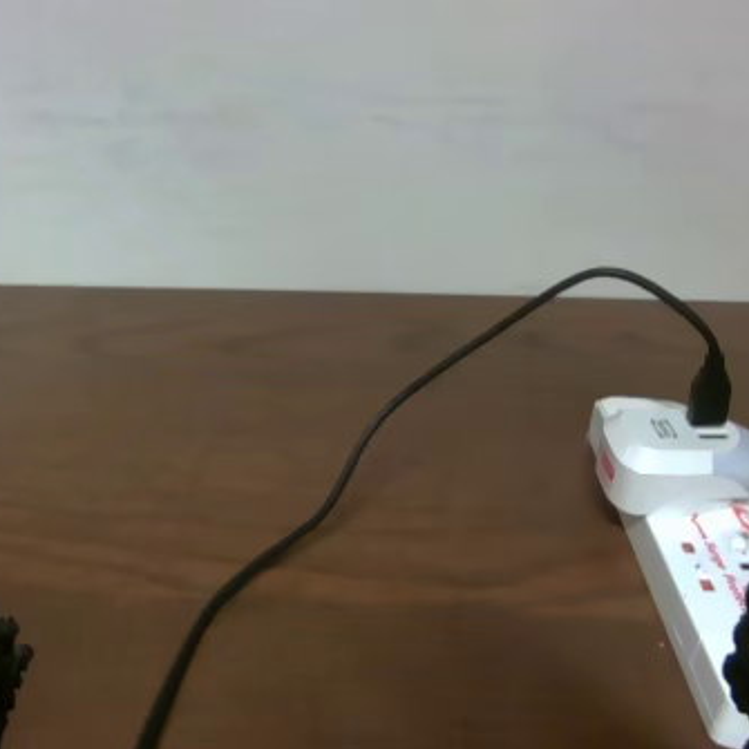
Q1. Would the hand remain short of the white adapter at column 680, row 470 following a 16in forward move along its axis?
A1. no

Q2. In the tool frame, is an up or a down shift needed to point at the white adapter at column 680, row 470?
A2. down

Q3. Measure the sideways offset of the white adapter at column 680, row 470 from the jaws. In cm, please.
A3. right: 14.5

